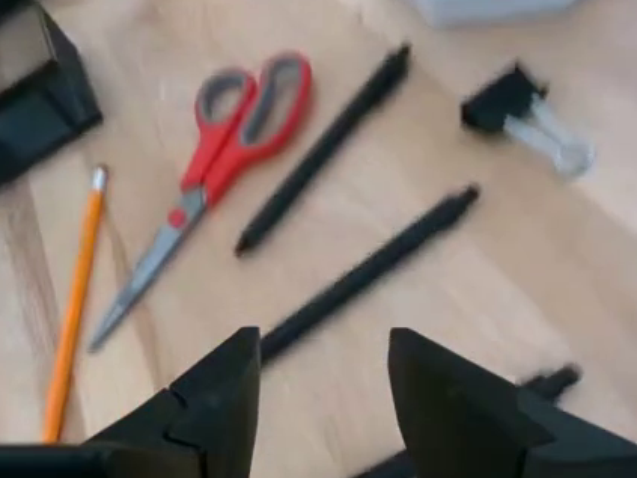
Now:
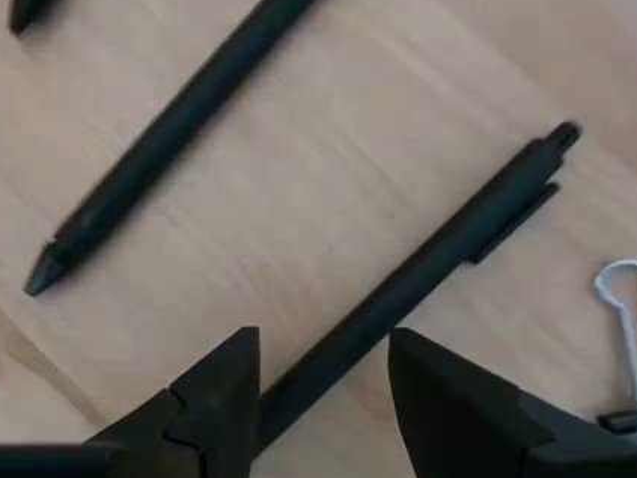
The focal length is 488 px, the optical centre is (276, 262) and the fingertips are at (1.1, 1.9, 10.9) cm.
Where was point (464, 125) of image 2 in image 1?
[489, 348]
